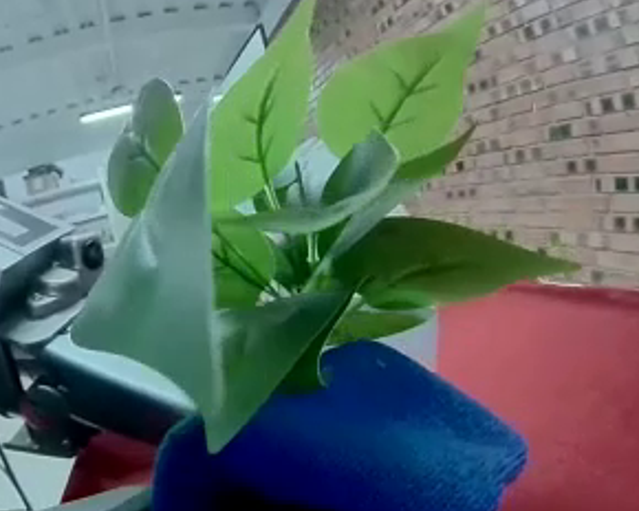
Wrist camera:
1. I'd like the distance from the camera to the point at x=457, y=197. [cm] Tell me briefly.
The point at x=457, y=197 has a depth from the camera of 188.9 centimetres.
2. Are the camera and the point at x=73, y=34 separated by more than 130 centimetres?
Yep.
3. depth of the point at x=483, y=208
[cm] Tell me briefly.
In this image, the depth of the point at x=483, y=208 is roughly 176.2 centimetres.
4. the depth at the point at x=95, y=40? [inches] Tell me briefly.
From where the picture was taken, the point at x=95, y=40 is about 107.7 inches away.
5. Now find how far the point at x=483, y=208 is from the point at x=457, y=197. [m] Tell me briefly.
The point at x=483, y=208 lies at a distance from the point at x=457, y=197 of about 0.170 metres.
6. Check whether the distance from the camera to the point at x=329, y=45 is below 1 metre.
Nope.
